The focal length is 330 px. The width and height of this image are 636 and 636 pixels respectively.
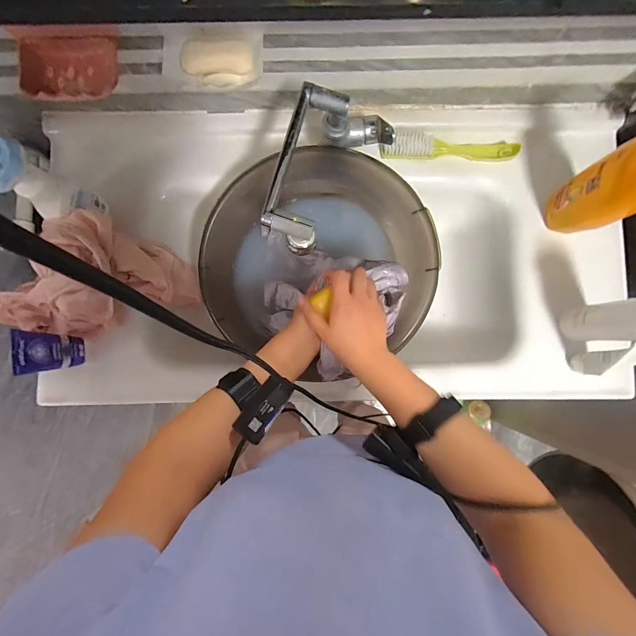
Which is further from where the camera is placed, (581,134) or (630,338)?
(581,134)

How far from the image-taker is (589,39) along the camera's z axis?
446 mm

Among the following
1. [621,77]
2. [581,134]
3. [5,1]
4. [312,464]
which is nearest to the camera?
[312,464]

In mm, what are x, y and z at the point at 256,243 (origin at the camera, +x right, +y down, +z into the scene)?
(-116, -140, 618)

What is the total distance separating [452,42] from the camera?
45.4cm

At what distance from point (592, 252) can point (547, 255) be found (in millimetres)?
86

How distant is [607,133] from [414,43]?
16.02 inches

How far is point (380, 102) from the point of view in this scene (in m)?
0.551

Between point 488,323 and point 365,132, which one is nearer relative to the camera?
point 365,132

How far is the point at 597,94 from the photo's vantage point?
1.798 feet

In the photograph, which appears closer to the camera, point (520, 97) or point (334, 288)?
point (334, 288)

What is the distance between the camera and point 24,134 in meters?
0.651

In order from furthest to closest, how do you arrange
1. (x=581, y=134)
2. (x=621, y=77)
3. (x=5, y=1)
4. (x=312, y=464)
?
(x=581, y=134), (x=621, y=77), (x=5, y=1), (x=312, y=464)

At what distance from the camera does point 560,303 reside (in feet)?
1.930

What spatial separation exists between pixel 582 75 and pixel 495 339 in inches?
17.70

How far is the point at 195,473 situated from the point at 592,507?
1158 mm

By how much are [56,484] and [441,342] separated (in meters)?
0.973

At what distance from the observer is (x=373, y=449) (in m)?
0.379

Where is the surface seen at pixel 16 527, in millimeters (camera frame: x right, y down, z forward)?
(-641, 447, 696)

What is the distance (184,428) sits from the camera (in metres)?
0.330

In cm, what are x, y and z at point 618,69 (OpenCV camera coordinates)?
(46.1, -38.2, 50.2)

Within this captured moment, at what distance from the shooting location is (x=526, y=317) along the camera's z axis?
57.3 cm

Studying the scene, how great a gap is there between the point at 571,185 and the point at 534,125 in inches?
5.35
